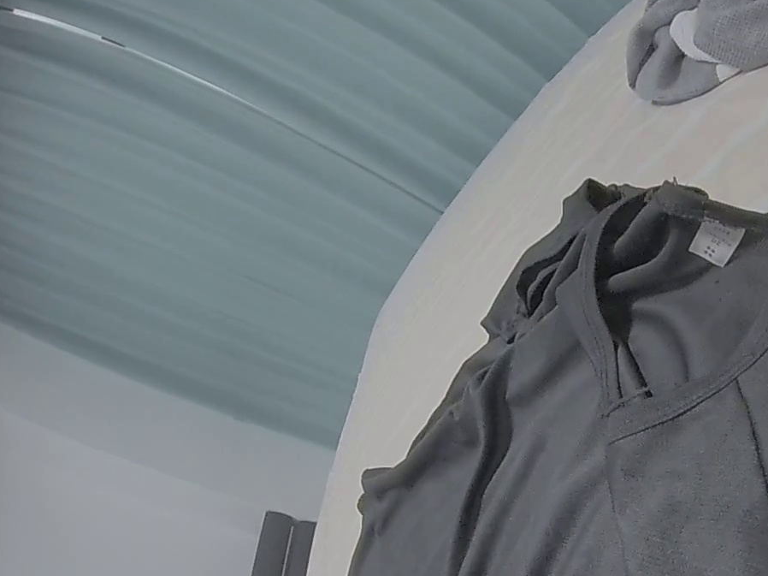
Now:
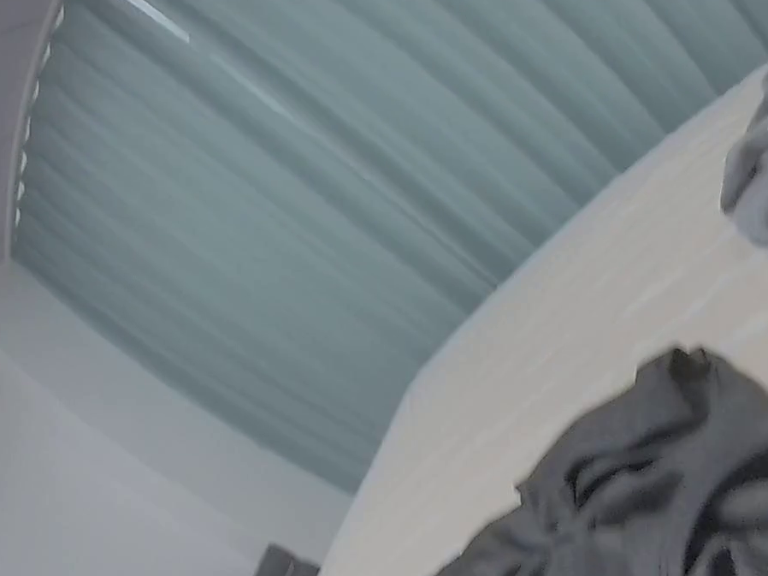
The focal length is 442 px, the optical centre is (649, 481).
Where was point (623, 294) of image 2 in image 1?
[556, 174]
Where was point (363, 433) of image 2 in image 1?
[339, 385]
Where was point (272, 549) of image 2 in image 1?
[271, 515]
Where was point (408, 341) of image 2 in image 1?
[368, 284]
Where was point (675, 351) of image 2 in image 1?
[590, 181]
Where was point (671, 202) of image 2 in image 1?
[593, 94]
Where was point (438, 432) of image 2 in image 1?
[412, 339]
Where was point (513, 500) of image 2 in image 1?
[481, 340]
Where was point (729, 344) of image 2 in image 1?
[634, 178]
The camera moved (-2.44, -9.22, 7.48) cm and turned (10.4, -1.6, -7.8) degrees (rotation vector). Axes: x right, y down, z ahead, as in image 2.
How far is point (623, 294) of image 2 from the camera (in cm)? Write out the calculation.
Match in image 1: (556, 174)
Lens distortion: too large to triangulate
Estimated depth ≈ 44.1 cm
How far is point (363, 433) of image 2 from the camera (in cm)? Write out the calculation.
Match in image 1: (339, 385)
Lens distortion: too large to triangulate
Estimated depth ≈ 196.6 cm
